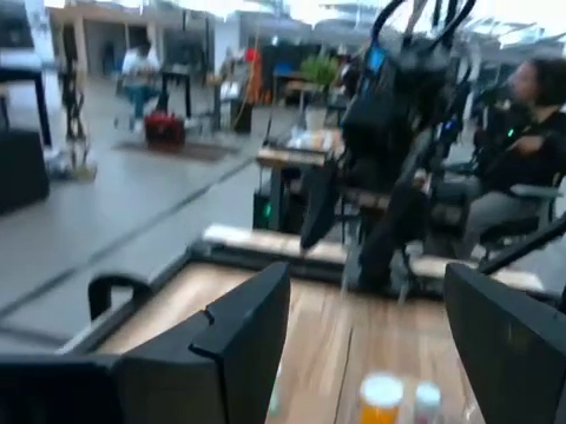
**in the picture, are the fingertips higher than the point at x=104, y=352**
Yes.

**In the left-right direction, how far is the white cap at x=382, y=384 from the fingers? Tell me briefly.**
About 3.6 cm right.

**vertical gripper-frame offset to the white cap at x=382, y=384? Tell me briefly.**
About 26.1 cm down.

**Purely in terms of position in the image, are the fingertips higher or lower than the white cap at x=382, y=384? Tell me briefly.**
The fingertips are higher in the image.

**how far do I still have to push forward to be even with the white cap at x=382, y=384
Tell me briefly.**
Roughly 23.2 cm ahead of the tips.

